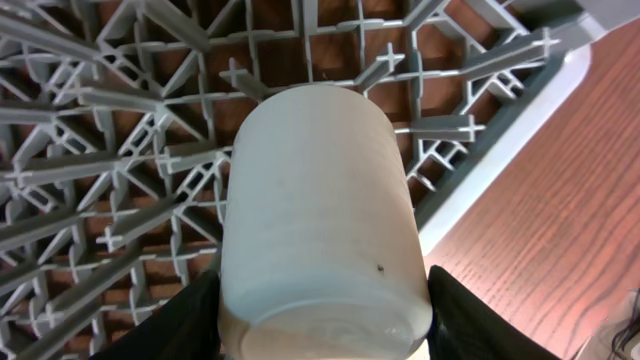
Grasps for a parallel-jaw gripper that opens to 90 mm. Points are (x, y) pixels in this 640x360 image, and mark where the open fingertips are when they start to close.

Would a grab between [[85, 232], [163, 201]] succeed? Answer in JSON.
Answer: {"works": true}

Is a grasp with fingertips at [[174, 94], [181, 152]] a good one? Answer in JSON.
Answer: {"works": false, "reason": "finger_hits_object"}

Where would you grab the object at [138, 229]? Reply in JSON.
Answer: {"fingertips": [[112, 72], [139, 127]]}

